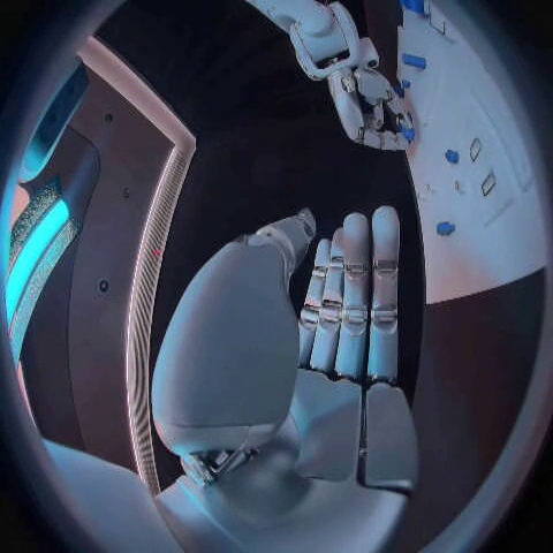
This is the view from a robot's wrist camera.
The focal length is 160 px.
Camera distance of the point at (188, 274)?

Approx. 86.6 cm.

